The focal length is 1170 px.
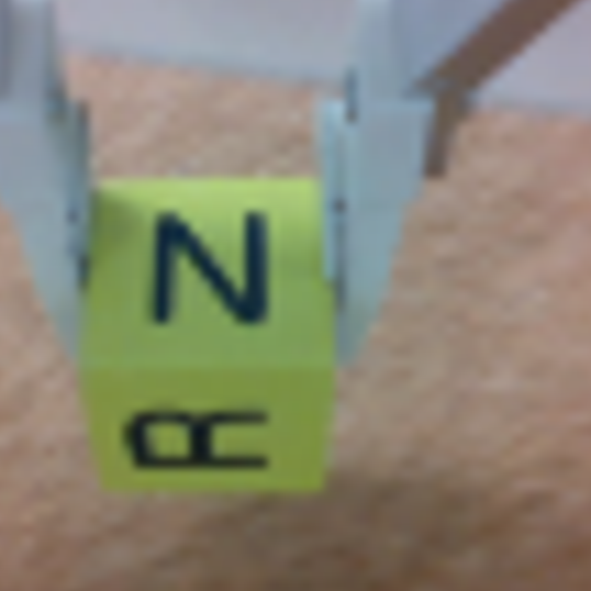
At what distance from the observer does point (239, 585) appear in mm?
212

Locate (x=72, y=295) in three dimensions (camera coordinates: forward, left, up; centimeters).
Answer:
(16.2, 3.1, 0.0)

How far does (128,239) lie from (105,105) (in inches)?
5.46

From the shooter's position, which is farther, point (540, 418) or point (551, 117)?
point (551, 117)

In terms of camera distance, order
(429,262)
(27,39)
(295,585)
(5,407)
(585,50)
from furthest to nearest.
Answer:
(585,50) → (429,262) → (5,407) → (295,585) → (27,39)

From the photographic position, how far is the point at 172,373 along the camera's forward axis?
0.522 ft

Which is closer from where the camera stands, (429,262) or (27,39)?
(27,39)

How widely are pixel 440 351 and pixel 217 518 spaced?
0.061 meters

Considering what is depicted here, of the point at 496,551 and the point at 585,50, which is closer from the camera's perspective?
the point at 496,551

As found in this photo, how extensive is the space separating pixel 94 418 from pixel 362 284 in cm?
4.3

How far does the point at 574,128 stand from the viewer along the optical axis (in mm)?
296

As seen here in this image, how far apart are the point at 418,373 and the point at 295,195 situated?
0.080 m

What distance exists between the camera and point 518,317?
0.255 metres

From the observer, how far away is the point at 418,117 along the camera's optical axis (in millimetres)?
138

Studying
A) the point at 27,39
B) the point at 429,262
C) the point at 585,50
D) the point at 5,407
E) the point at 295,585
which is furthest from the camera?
the point at 585,50

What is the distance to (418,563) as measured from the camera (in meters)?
0.216

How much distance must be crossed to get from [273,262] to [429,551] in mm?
77

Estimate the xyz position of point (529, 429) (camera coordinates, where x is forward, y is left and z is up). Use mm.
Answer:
(236, -46, -27)

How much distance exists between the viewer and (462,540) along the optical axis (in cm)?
21.9

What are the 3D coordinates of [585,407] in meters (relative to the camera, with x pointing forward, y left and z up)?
(0.239, -0.058, -0.022)

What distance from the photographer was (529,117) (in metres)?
0.298

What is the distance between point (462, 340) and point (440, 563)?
5.3 cm

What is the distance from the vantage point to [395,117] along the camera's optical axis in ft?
0.454
